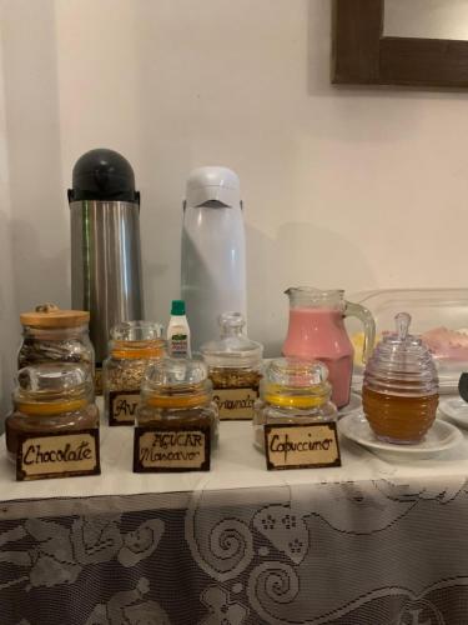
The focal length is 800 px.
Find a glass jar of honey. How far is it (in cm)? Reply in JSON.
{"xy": [401, 386], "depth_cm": 97.7}
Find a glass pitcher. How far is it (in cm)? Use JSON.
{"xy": [326, 334], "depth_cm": 112.7}
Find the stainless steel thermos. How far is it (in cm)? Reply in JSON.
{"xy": [104, 244], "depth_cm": 126.0}
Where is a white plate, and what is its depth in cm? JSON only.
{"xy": [401, 451], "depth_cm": 95.7}
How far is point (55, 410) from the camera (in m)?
0.937
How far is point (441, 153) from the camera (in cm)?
157.7
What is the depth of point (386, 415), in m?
0.982
